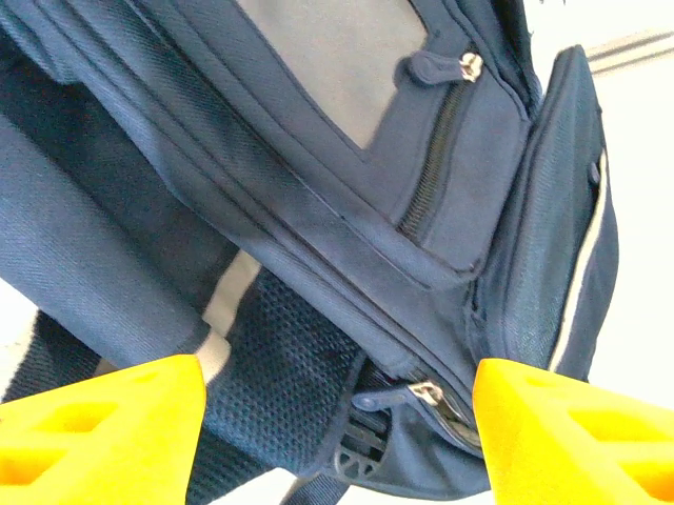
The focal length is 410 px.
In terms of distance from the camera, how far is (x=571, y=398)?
0.07 meters

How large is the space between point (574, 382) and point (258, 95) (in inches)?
4.18

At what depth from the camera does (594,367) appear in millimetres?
545

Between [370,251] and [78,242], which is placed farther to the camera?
[370,251]

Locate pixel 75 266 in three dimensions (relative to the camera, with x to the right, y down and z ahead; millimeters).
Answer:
(-71, 4, 111)

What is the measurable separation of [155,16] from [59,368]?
0.12 metres

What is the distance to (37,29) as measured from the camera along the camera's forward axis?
102mm

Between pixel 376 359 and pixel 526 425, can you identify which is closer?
pixel 526 425

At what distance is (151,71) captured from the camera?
0.11 metres

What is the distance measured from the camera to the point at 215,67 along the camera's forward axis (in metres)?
0.11

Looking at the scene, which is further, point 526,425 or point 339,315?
point 339,315

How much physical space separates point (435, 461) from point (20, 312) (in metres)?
0.20

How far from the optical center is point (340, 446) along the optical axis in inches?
6.88

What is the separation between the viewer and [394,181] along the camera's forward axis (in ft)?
0.47

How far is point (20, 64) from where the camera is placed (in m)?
0.12

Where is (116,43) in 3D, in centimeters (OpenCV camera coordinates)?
(-5.5, -5.2, 10.3)

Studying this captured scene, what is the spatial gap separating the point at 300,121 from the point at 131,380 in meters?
0.09

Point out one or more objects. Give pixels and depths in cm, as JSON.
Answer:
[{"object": "zipped pocket", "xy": [463, 200], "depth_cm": 16.2}]
